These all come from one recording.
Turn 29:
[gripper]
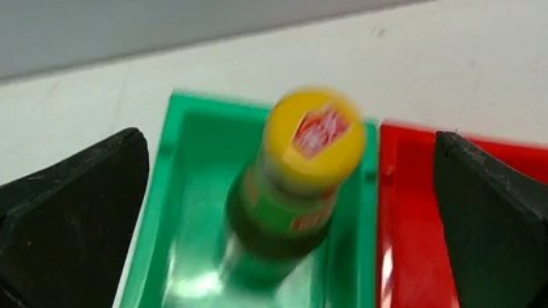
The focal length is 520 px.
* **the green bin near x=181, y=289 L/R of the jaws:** left
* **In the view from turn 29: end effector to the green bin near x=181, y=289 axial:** 16 mm
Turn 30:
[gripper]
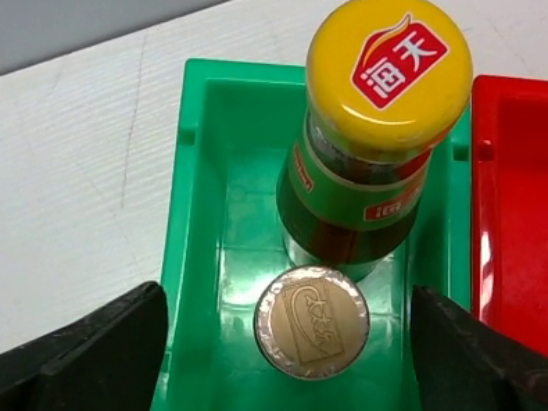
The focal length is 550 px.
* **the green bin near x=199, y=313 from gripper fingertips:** 99 mm
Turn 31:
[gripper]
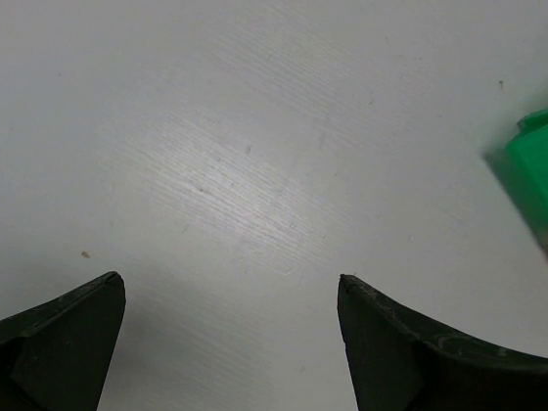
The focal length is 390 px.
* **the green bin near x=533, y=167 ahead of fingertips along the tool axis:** 178 mm
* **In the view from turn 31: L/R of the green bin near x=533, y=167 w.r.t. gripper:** right
